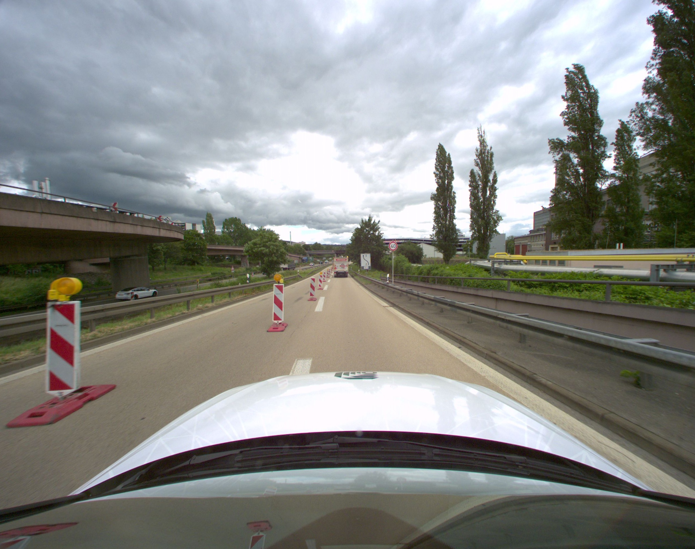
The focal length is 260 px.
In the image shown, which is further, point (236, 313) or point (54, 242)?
point (54, 242)

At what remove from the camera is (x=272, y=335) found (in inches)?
279

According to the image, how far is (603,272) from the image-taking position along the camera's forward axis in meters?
16.8

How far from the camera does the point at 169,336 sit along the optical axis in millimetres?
6705

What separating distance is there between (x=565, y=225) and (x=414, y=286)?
3945 centimetres

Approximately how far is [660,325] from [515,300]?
9.42 ft

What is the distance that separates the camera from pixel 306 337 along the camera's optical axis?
634cm

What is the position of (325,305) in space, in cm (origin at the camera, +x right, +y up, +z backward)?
(-130, -154, -1252)

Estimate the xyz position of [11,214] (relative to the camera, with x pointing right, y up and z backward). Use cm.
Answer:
(-1295, 219, -988)

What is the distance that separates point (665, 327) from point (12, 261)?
2427 centimetres

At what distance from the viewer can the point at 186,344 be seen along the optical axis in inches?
233

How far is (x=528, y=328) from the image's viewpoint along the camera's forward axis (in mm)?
4444

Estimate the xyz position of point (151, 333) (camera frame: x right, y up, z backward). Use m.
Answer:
(-5.52, -1.63, -7.17)

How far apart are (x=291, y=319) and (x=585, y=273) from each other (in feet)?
64.6

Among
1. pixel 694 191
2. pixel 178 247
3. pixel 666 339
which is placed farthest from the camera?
pixel 178 247

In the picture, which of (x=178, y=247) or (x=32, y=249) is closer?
(x=32, y=249)

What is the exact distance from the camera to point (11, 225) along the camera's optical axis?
32.5 ft

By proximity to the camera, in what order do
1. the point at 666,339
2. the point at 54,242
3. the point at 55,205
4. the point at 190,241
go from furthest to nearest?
1. the point at 190,241
2. the point at 54,242
3. the point at 55,205
4. the point at 666,339

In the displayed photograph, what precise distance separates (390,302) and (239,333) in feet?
26.2

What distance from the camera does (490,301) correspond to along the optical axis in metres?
7.68

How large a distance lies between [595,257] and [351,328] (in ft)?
66.8

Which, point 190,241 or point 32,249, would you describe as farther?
point 190,241

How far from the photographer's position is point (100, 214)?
46.5ft
